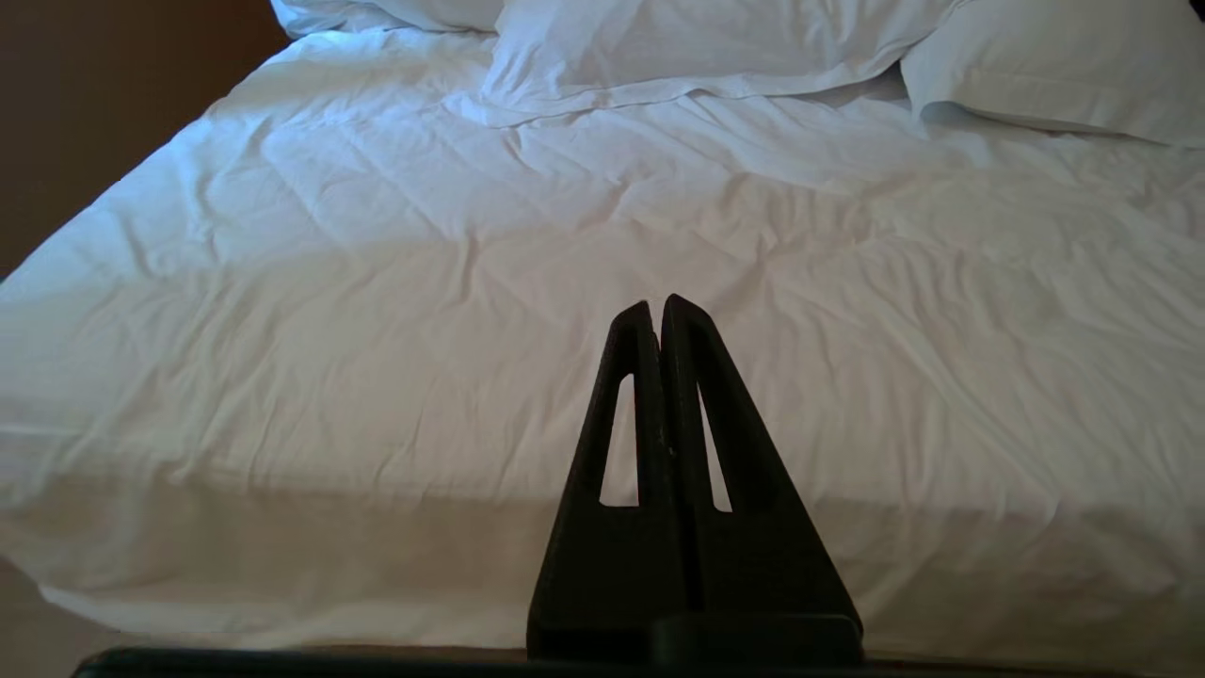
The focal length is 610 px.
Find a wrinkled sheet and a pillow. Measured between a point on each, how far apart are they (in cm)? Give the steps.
Wrinkled sheet: at (303, 326), depth ~ 59.1 cm
Pillow: at (587, 53), depth ~ 91.9 cm
Difference in the image plane ~ 50.3 cm
Depth difference = 91.9 - 59.1 = 32.8 cm
Straight-line distance = sqrt(difference in the image plane**2 + depth difference**2) = sqrt(50.3**2 + 32.8**2) = 60.0 cm
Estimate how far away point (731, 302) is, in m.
0.595
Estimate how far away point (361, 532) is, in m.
0.541
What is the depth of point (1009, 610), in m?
0.515
